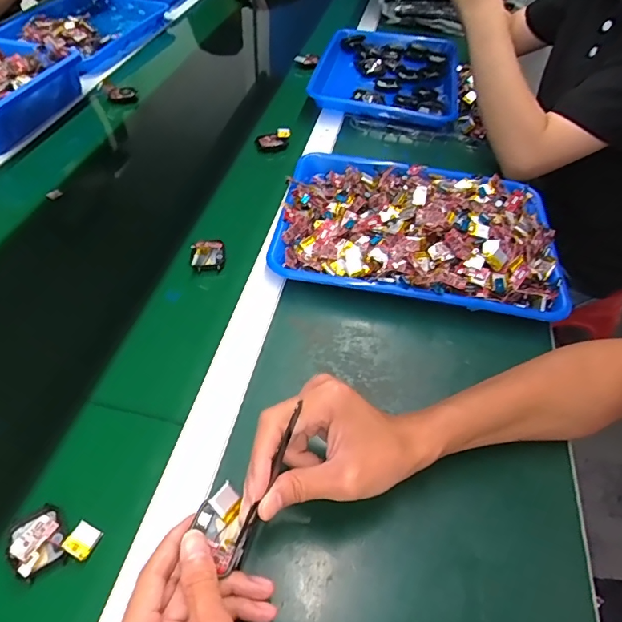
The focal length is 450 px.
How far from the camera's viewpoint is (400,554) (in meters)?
0.342

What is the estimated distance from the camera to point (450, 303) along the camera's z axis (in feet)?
1.566

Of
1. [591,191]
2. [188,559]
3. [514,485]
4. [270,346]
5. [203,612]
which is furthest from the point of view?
[591,191]

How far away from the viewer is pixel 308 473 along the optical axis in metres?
0.303

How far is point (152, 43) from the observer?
102.1 cm

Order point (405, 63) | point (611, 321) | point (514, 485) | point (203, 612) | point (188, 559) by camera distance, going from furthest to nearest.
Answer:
point (611, 321), point (405, 63), point (514, 485), point (188, 559), point (203, 612)

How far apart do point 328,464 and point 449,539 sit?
0.130 metres

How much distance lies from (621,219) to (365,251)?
1.704 feet

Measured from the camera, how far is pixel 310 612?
1.043 ft

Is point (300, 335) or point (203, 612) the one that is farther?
point (300, 335)

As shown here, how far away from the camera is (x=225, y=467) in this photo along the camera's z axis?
375 millimetres

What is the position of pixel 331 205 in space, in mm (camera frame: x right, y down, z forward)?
(25, -130, 557)

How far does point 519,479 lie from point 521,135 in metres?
0.475

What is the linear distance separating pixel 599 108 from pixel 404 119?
268mm

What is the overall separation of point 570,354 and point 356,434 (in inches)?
8.77

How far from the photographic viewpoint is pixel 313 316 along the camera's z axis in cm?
48.5

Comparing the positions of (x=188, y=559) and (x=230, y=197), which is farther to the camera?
(x=230, y=197)

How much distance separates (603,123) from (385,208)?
309 mm

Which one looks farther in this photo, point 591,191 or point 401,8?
point 401,8

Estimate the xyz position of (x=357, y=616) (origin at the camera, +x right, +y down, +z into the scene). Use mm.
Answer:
(33, 215, 318)

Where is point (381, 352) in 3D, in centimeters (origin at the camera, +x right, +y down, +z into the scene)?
(7.2, 4.2, 45.9)

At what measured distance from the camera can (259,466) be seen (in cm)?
28.9

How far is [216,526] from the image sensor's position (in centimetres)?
31.7
